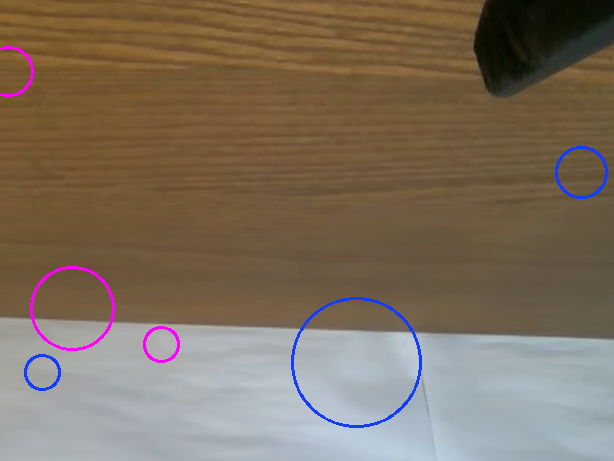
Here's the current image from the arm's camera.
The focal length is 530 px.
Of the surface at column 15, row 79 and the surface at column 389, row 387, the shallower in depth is the surface at column 15, row 79.
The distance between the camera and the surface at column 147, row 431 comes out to 55 centimetres.
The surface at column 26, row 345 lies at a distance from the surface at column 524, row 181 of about 54 centimetres.
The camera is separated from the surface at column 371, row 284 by 56 centimetres.
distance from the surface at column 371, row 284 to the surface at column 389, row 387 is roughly 14 centimetres
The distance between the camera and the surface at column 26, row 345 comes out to 58 centimetres.
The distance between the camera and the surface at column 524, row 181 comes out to 42 centimetres.
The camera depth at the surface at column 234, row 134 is 36 centimetres.
